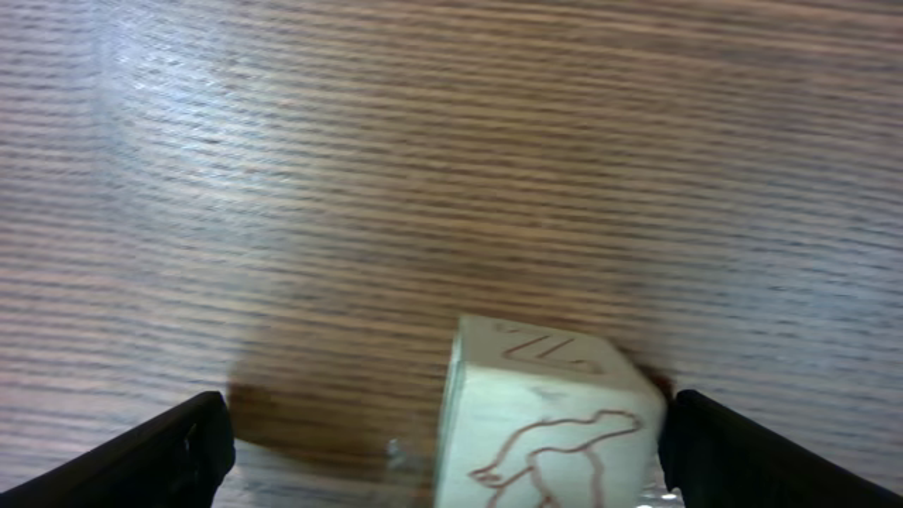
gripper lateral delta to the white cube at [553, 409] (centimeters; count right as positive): 1.6
